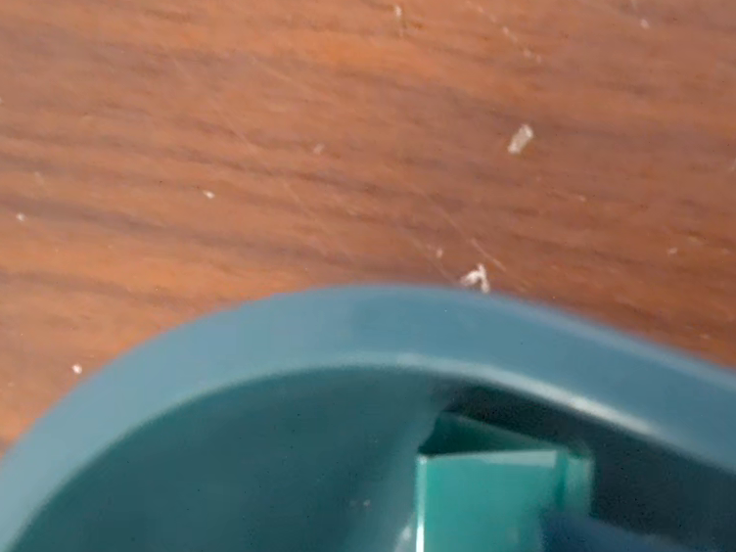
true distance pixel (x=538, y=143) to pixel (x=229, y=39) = 65 millimeters
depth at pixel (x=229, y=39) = 143 millimeters
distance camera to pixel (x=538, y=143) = 114 millimeters
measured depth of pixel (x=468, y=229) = 119 millimeters
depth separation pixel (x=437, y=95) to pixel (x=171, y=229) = 23 millimeters
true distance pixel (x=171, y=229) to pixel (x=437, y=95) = 59 millimeters
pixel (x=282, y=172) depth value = 136 millimeters
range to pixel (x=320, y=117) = 133 millimeters
